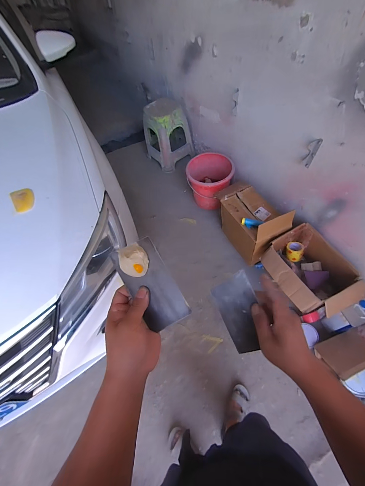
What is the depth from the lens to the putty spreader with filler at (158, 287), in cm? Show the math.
Opposite edges: (128, 245), (172, 324)
True size across the line of sight: about 13.2 cm
Size in the image = sqrt((172 - 128)^2 + (324 - 245)^2) = 90 px
Focal length: about 220 px
Depth = focal length * true size / size in the image = 220 * 13.2 / 90 = 32.3 cm
